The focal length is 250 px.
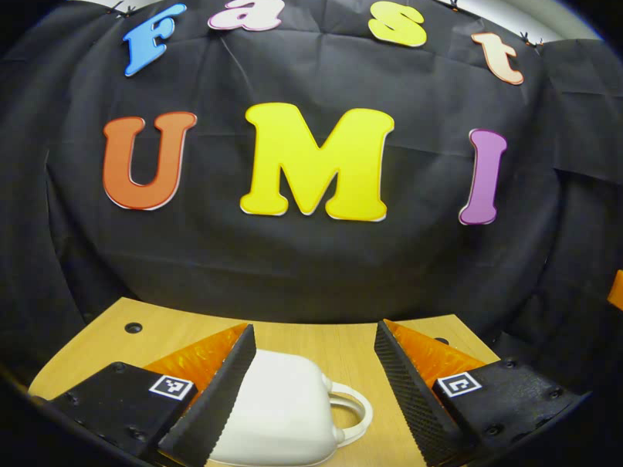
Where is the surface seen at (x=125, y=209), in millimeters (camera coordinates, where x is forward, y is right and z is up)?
(526, -503, 66)

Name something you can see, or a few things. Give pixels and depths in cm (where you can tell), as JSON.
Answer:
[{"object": "small white suitcase", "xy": [279, 415]}, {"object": "wooden table", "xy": [360, 345], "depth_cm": 55.0}]

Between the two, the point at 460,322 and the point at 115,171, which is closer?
the point at 115,171

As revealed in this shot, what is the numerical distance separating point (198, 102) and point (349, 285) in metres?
0.645

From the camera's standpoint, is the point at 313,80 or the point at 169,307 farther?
the point at 169,307

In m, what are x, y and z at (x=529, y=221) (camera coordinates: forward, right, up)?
(0.552, 0.687, 0.035)

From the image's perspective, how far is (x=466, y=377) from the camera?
61mm

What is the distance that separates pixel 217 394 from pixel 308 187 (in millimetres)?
495

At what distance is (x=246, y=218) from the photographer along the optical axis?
21.53 inches

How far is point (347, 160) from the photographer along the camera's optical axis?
0.516m

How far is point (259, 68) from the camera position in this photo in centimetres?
46.2

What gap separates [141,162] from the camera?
19.82 inches

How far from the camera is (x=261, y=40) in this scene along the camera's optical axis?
44.1 cm

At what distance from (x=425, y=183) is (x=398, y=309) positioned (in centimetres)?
39.2

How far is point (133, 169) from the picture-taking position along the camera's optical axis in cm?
50.5

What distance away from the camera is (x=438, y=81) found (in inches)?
18.59

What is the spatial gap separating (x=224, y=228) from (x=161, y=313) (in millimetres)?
356
